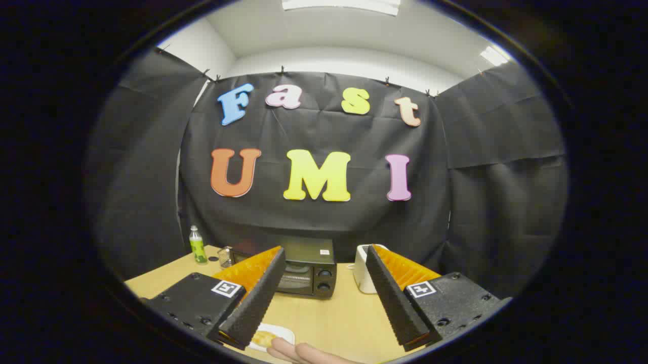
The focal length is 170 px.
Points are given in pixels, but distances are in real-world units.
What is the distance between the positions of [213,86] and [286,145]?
932 millimetres

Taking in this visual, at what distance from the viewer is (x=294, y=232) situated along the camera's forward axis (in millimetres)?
799

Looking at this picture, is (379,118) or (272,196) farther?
(379,118)

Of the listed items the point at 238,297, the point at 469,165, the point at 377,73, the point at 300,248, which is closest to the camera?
the point at 238,297

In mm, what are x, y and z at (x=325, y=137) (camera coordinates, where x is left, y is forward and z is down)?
(17, 926, -343)

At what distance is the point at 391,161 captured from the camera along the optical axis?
2.999 ft

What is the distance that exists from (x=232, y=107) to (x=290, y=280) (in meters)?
1.171

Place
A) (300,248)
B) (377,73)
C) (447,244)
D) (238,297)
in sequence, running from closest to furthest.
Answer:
(238,297), (300,248), (447,244), (377,73)

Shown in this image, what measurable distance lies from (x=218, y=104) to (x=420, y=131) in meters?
1.438

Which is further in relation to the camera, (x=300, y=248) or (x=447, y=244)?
(x=447, y=244)

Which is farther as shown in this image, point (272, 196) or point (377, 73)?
point (377, 73)

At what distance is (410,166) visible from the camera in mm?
926

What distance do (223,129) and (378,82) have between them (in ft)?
3.896

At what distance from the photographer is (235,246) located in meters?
0.438

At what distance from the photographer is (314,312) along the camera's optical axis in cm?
35.8

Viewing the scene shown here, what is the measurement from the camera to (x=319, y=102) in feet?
3.065

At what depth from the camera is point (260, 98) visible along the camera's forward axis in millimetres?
882

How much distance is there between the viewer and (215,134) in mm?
823

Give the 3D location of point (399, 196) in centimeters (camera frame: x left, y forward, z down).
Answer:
(-41.1, 89.1, 5.6)

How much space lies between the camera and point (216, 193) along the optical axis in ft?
2.546

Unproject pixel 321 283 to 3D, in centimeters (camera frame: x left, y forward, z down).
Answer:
(1.9, 41.5, 32.5)

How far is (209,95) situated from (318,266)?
4.612 feet

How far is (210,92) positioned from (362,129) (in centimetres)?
120.1
